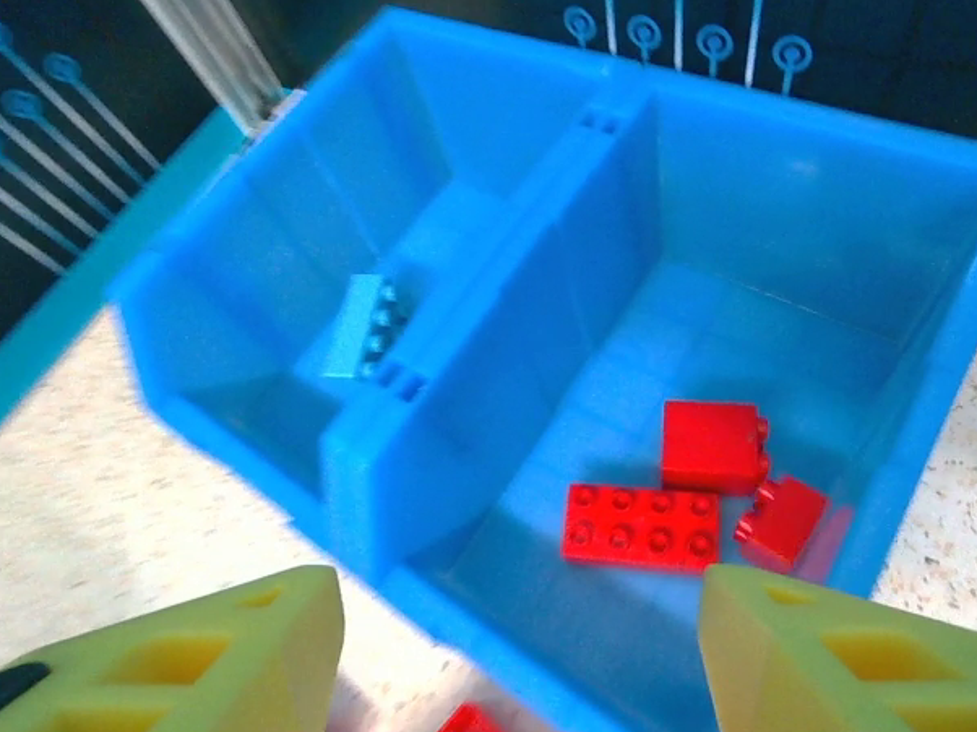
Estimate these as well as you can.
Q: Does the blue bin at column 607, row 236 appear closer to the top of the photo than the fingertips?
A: Yes.
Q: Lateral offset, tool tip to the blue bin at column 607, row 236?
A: Right by 4.1 cm.
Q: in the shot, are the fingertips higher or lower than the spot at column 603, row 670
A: Higher.
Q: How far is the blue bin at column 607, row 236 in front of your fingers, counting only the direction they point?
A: 21.0 cm.
